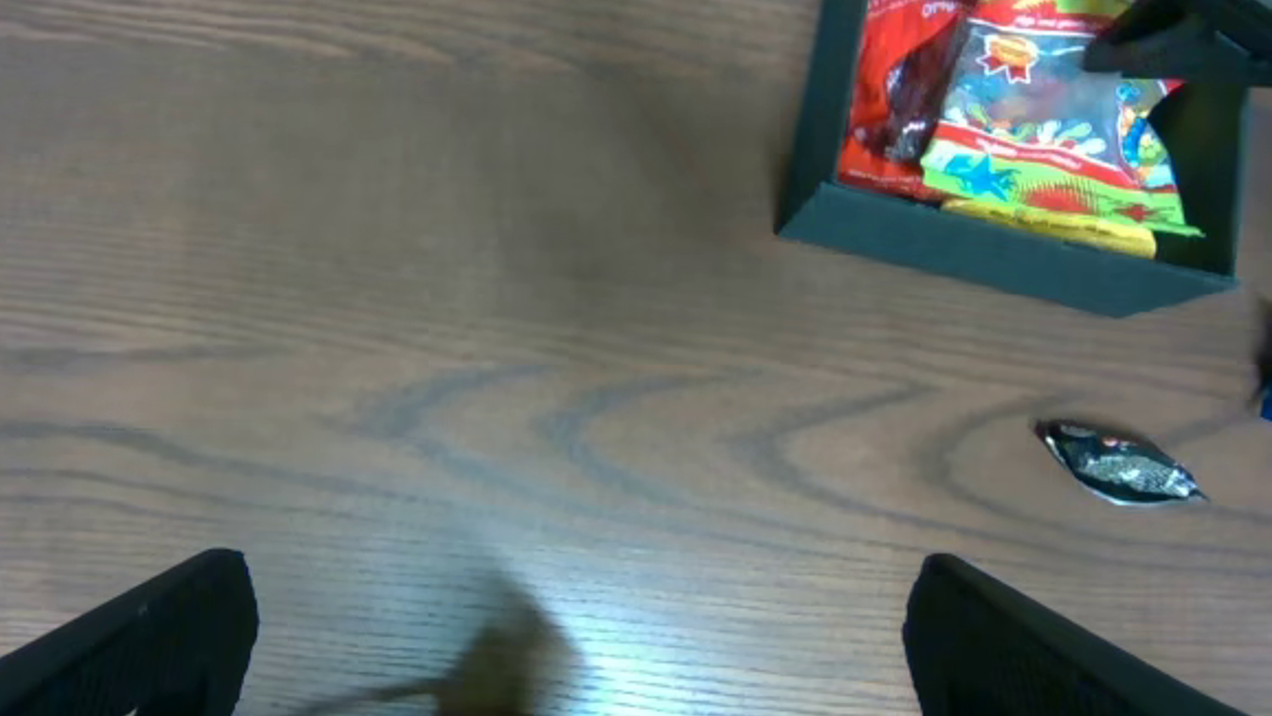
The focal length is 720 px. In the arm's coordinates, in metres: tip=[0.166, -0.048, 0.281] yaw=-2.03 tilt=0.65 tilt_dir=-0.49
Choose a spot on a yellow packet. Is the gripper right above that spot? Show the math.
Yellow packet: at (1068, 227)
Going straight down, the gripper lands at: (554, 505)
Error right in the image ≈ 0.255 m
Error up in the image ≈ 0.141 m
Image right, in the arm's axes = (cos(yaw), sin(yaw)) = (cos(-2.03), sin(-2.03)) = (-0.443, -0.896)
Image up, in the arm's axes = (-sin(yaw), cos(yaw)) = (0.896, -0.443)
Move = error right × image right + error up × image up = 0.255 × (-0.443, -0.896) + 0.141 × (0.896, -0.443) = (0.013, -0.291) m
New position = tip + move = (0.166, -0.048) + (0.013, -0.291) = (0.179, -0.339) m
Distance to move = √(0.013² + (-0.291)²) = 0.291 m
Lined up (within 0.02 m)? 0.291 ≥ 0.02, so no
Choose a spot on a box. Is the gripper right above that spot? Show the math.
Box: at (860, 220)
Going straight down, the gripper lands at: (554, 505)
Error right in the image ≈ 0.152 m
Error up in the image ≈ 0.144 m
Image right, in the arm's axes = (cos(yaw), sin(yaw)) = (cos(-2.03), sin(-2.03)) = (-0.443, -0.896)
Image up, in the arm's axes = (-sin(yaw), cos(yaw)) = (0.896, -0.443)
Move = error right × image right + error up × image up = 0.152 × (-0.443, -0.896) + 0.144 × (0.896, -0.443) = (0.062, -0.200) m
New position = tip + move = (0.166, -0.048) + (0.062, -0.200) = (0.228, -0.248) m
Distance to move = √(0.062² + (-0.200)²) = 0.209 m
Lined up (within 0.02 m)? 0.209 ≥ 0.02, so no
